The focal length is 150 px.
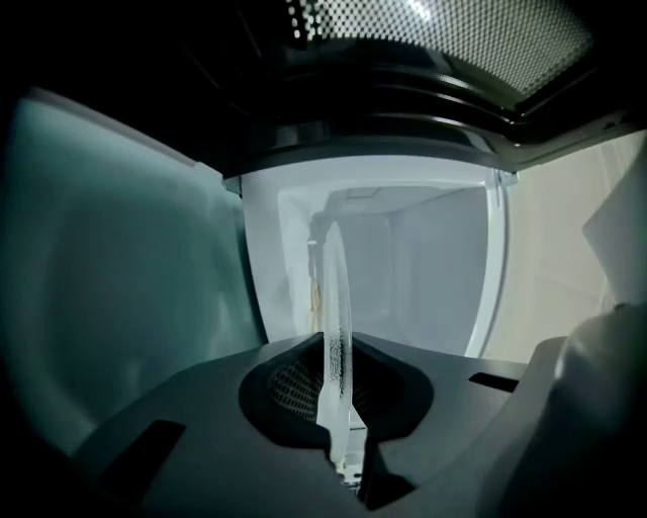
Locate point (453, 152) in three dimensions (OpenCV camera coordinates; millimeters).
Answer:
(77, -65, 67)

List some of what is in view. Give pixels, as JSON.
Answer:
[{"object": "clear glass turntable plate", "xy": [335, 294]}]

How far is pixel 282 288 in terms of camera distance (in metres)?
0.12

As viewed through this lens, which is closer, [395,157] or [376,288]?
[395,157]

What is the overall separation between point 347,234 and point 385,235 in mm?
90

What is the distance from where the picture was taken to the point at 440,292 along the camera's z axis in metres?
0.20

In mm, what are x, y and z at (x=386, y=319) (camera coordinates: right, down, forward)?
(154, 159, 366)

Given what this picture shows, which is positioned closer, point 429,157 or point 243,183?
point 429,157

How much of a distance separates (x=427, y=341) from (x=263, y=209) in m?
0.31

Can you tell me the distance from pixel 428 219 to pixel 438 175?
13.7cm

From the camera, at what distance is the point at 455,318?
0.535 ft

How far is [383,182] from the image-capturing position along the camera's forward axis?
0.308ft

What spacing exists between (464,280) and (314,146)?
0.21m

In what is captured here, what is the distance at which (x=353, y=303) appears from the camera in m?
0.38

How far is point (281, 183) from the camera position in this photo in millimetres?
99

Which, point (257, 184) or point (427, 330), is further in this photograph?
point (427, 330)

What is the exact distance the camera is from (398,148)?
0.237ft

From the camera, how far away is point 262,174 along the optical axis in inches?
3.81
